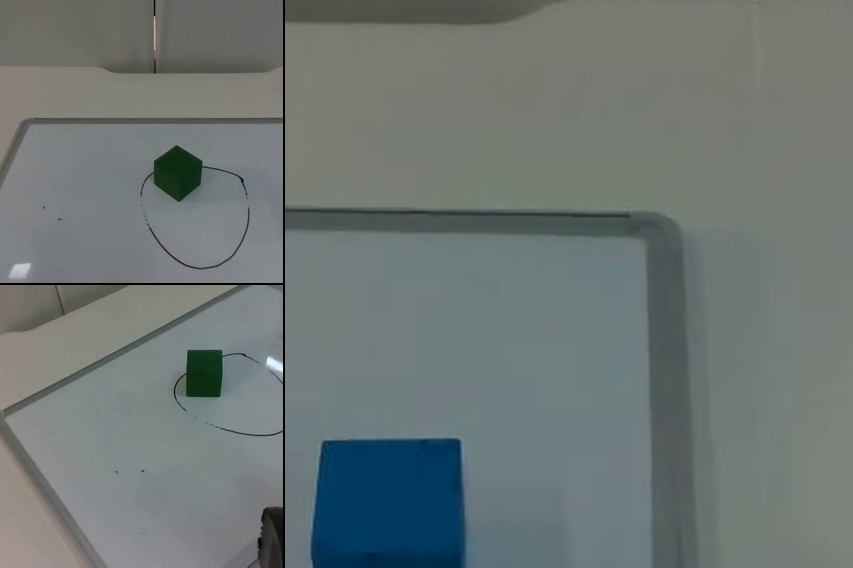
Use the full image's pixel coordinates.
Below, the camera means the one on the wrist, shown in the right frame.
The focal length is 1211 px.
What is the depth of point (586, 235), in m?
0.56
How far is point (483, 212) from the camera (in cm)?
57.2
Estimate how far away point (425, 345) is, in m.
0.52
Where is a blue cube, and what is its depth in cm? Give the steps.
Position in the image: (389, 531)
Endpoints: (313, 532), (463, 532)
Size in the image = 463 − 313 = 150 px
Physical size ≈ 4.9 cm
Distance from the camera = focal length × physical size ÷ size in the image = 1211 × 4.9 ÷ 150 = 39.6 cm
